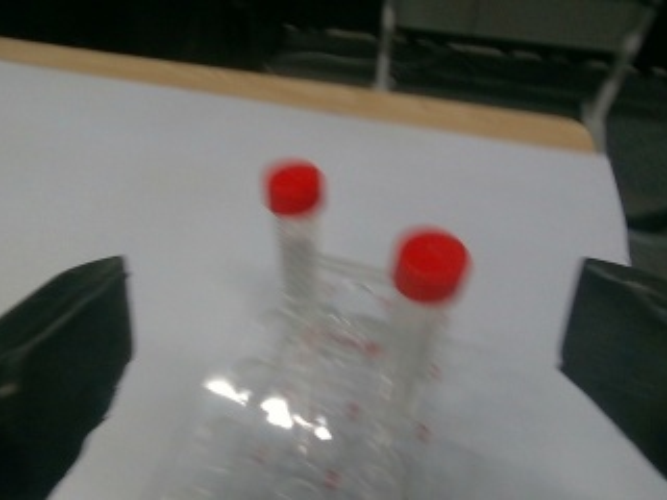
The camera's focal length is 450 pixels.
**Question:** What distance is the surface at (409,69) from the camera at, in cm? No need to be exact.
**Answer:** Looks like 190 cm.

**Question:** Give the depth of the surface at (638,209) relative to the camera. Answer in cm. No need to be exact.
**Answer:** I'd estimate 130 cm.

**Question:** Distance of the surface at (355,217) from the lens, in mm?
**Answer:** Maybe 332 mm.

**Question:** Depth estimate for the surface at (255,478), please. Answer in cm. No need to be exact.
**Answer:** That's 20 cm.

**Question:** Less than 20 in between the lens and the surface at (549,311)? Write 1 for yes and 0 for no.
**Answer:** 1

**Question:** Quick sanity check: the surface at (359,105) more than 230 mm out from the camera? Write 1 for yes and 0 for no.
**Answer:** 1

